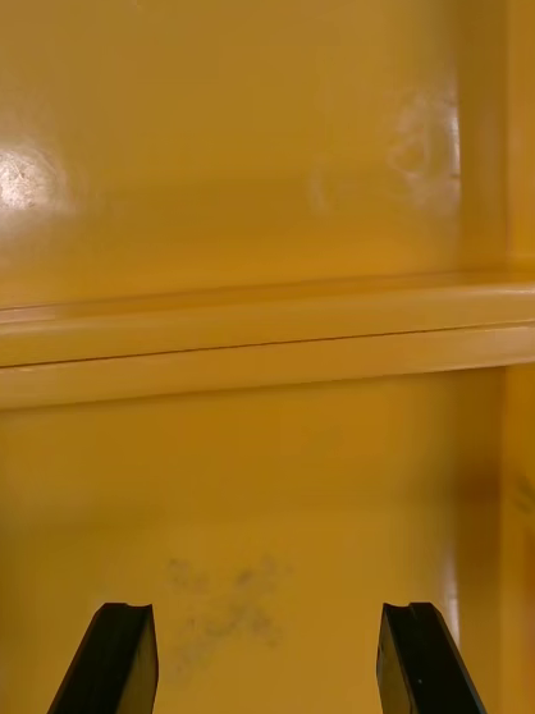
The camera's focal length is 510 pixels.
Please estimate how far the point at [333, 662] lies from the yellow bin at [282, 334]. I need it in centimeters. 20.3
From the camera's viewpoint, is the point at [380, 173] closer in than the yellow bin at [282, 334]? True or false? False.
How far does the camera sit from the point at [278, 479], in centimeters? 25.7
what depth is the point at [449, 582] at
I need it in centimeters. 27.0
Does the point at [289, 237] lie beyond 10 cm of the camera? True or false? True.
